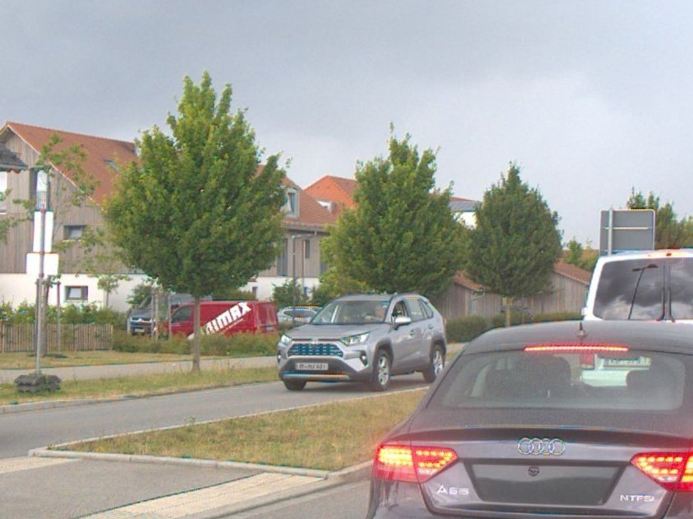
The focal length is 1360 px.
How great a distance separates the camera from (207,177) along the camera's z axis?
1273 inches

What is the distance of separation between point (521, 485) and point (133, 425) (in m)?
12.4

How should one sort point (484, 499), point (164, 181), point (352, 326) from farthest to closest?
point (164, 181) > point (352, 326) > point (484, 499)

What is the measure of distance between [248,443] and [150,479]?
2.58 meters

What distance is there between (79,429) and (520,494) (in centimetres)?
1193

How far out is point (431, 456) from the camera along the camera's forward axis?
5.72 m

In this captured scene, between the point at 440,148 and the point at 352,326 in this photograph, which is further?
the point at 440,148

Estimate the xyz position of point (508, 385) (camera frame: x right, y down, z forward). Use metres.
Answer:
(0.70, 0.52, 5.93)

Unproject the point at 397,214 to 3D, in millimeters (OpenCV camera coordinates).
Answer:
(1583, -1326, 43124)

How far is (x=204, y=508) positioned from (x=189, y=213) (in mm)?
22272

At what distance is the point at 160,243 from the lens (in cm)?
3234

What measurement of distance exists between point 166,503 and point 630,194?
6881cm

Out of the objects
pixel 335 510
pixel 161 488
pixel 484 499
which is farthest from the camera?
pixel 161 488

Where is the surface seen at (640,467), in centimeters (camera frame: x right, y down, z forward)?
(115, 78, 538)

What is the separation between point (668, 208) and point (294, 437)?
64.5m

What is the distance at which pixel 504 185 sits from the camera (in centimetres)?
5592

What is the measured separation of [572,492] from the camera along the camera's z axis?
548 centimetres

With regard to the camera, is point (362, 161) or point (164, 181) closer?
point (164, 181)

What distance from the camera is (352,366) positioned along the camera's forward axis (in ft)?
76.5

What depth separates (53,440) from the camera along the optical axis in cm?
1555

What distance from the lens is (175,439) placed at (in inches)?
579

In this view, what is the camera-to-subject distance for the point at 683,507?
5326 millimetres

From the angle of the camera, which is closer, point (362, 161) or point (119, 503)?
point (119, 503)
